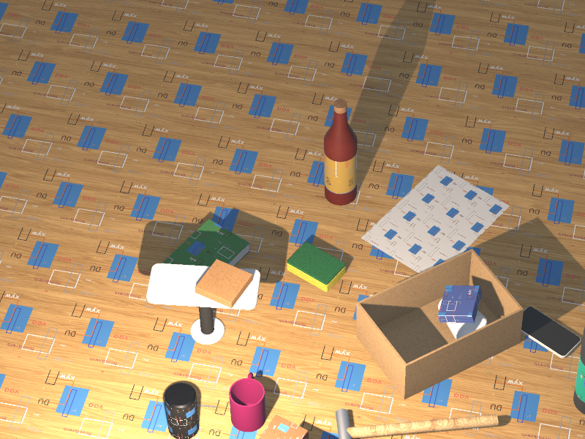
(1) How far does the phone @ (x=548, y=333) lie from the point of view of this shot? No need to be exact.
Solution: 4.2 m
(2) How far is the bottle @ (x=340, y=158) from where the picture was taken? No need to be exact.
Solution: 4.3 m
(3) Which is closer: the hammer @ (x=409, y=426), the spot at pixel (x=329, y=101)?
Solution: the hammer @ (x=409, y=426)
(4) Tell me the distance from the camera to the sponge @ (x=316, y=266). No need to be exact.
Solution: 4.3 m
